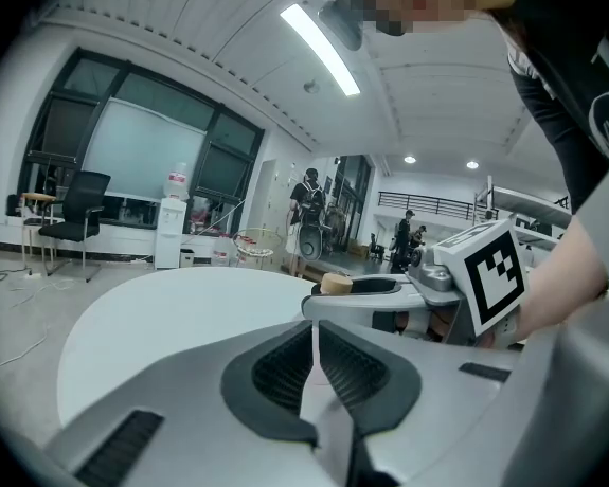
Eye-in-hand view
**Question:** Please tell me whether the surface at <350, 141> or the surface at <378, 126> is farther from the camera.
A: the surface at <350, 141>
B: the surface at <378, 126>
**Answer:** A

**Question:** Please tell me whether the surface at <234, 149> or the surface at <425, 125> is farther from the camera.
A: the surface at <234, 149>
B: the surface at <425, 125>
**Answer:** A

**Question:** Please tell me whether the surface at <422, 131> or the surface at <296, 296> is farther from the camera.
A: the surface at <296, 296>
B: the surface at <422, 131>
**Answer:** B

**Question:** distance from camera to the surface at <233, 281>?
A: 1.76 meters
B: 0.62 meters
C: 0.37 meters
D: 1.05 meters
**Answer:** C

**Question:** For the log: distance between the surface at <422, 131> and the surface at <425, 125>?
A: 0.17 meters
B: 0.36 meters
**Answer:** A

